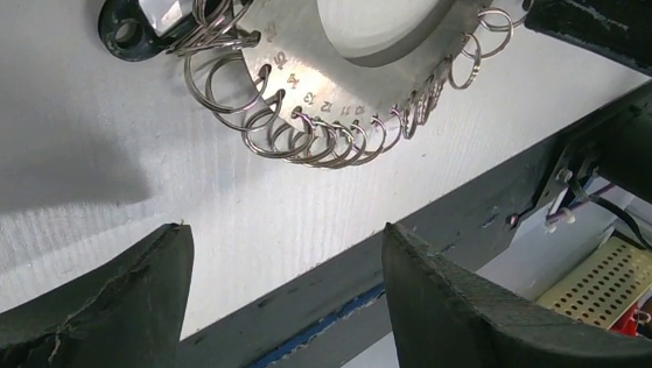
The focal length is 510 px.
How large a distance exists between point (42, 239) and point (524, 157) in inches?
12.97

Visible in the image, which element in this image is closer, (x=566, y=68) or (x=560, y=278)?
(x=566, y=68)

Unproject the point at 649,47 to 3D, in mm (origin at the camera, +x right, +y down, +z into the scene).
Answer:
(123, -53, 199)

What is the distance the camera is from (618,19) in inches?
7.91

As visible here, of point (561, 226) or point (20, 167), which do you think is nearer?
point (20, 167)

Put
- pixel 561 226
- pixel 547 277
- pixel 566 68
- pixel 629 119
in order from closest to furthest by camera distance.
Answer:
1. pixel 566 68
2. pixel 629 119
3. pixel 561 226
4. pixel 547 277

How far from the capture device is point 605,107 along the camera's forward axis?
0.441m

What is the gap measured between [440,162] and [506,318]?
0.212 metres

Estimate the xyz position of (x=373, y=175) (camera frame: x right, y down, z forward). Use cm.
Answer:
(2.2, -0.4, 24.3)

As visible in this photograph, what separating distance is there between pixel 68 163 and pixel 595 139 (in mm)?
424

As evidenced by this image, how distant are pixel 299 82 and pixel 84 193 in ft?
0.238

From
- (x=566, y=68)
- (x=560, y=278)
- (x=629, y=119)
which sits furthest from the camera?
(x=560, y=278)

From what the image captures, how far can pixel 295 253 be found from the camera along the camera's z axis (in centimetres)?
23.2

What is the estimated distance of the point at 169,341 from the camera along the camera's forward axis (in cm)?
12.1

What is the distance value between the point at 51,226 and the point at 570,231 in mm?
608

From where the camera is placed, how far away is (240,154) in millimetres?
173

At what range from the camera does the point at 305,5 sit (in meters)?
0.146

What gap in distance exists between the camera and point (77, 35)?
11.4cm

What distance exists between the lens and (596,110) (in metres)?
0.431

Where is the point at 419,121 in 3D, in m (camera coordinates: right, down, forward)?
(0.041, -0.028, 0.230)

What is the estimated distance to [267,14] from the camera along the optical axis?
13.8 centimetres

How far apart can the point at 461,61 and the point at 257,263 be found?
5.24 inches

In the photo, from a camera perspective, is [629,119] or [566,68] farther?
[629,119]
